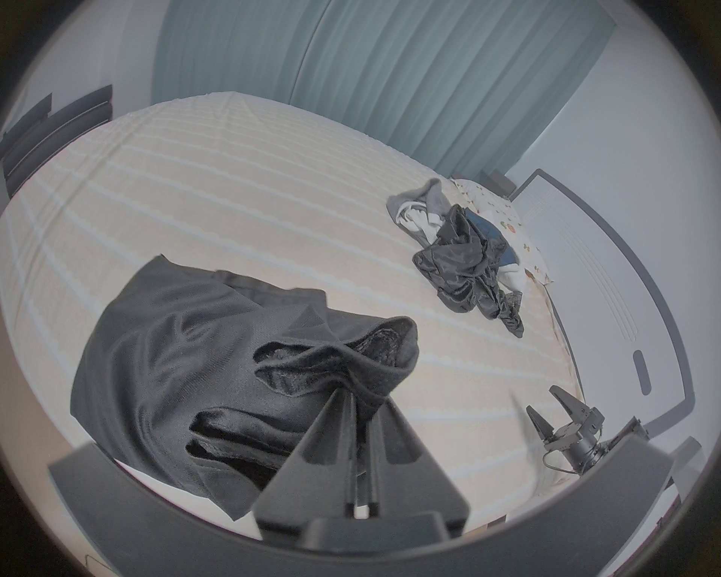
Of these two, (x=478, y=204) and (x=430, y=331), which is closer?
(x=430, y=331)

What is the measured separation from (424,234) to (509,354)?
1.076 ft

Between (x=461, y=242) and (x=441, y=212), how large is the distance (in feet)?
0.296

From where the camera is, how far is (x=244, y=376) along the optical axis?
131 mm

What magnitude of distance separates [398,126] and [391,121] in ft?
0.207

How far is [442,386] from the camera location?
24.3 centimetres

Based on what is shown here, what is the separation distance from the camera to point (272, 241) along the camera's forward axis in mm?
262

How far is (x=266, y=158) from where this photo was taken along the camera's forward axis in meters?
0.381

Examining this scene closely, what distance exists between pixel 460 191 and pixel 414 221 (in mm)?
830

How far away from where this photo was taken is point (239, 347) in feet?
0.473

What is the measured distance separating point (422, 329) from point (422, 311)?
34 mm

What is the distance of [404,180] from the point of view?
653mm

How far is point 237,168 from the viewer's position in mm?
322

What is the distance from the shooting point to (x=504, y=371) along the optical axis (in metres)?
0.315

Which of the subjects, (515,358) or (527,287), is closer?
(515,358)

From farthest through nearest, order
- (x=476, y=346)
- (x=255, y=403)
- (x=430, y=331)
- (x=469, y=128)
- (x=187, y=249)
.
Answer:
(x=469, y=128) > (x=476, y=346) > (x=430, y=331) > (x=187, y=249) > (x=255, y=403)

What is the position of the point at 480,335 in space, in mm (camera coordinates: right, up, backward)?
(240, -94, -340)

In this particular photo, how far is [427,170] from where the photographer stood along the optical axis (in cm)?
96.2

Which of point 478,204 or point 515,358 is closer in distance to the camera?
point 515,358

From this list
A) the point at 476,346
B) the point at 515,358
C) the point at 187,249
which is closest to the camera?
the point at 187,249

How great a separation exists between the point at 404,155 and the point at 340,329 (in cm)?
111.4

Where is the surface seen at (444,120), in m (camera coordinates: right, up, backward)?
(0.595, 1.167, -1.016)

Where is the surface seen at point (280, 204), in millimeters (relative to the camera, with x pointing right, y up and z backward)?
(-136, 145, -311)
